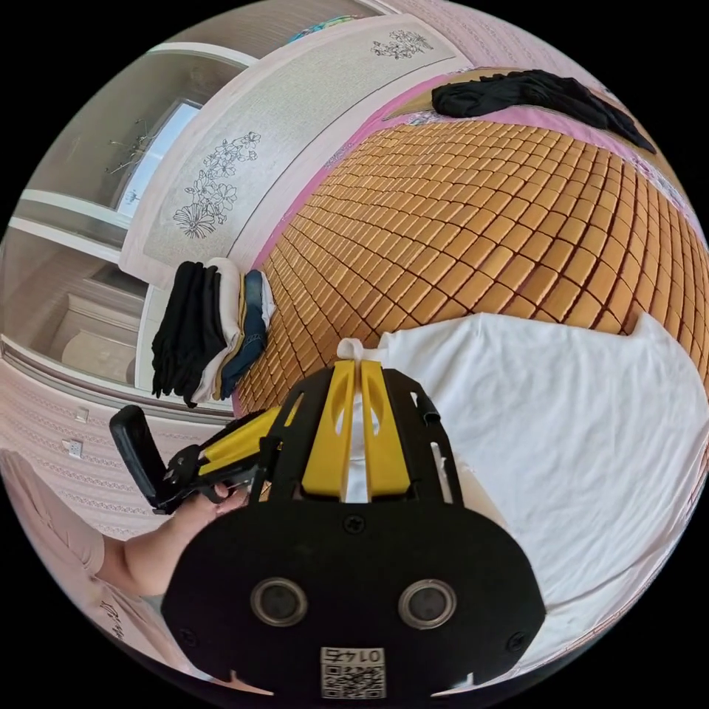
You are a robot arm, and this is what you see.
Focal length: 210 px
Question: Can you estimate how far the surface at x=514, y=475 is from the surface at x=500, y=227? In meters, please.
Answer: The Euclidean distance from the surface at x=500, y=227 to the surface at x=514, y=475 measures 0.224 m.

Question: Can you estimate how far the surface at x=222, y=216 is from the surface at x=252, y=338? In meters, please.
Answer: The Euclidean distance from the surface at x=252, y=338 to the surface at x=222, y=216 measures 0.525 m.

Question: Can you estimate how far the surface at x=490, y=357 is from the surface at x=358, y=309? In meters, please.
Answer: The Euclidean distance from the surface at x=358, y=309 to the surface at x=490, y=357 measures 0.162 m.

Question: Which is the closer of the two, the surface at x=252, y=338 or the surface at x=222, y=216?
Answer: Of the surface at x=252, y=338 and the surface at x=222, y=216, the one in front from the camera's view is the surface at x=252, y=338.

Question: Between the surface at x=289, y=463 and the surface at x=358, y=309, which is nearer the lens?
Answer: For the surface at x=358, y=309 versus the surface at x=289, y=463, closer to the camera is the surface at x=289, y=463.

